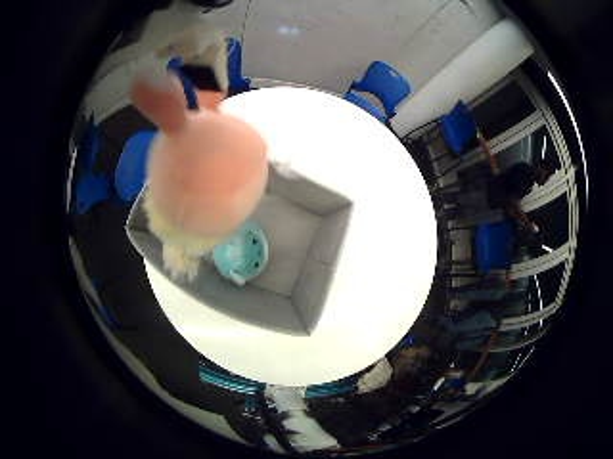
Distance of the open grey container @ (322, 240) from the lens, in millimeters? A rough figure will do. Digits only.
280
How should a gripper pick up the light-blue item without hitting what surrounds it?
Come down from above, staying clear of the surrounding walls, and grip it gently before lifting straight up.
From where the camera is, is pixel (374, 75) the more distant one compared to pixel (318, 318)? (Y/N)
Y
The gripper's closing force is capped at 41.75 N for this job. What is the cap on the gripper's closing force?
The closing force is capped at 41.75 N.
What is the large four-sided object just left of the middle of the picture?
It is an open grey box.
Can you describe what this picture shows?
A fisheye view shows a pink, soft-looking object close to the camera above an open grey box with a light-blue item inside, on a round white table with blue chairs and people around it.
